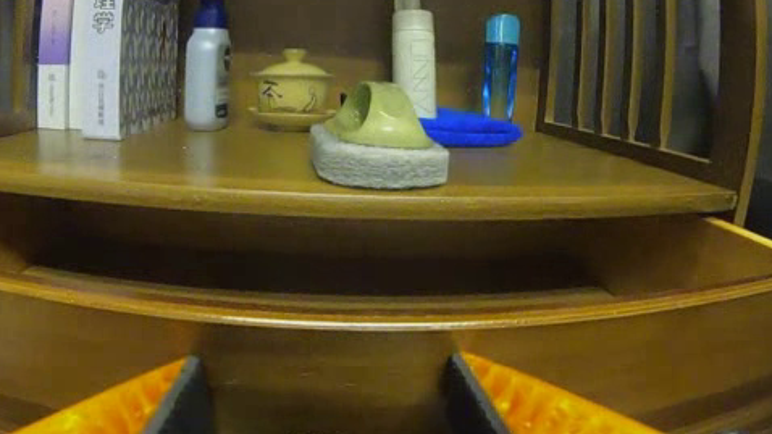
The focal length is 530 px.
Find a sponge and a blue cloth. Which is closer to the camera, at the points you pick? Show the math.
Sponge: at (370, 166), depth ≈ 27.4 cm
Blue cloth: at (457, 126), depth ≈ 43.8 cm
Depths: 27.4 < 43.8
Answer: sponge
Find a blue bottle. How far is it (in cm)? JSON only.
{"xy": [499, 29], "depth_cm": 48.9}
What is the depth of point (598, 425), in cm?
9.2
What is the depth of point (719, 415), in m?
0.147
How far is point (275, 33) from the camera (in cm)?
58.3
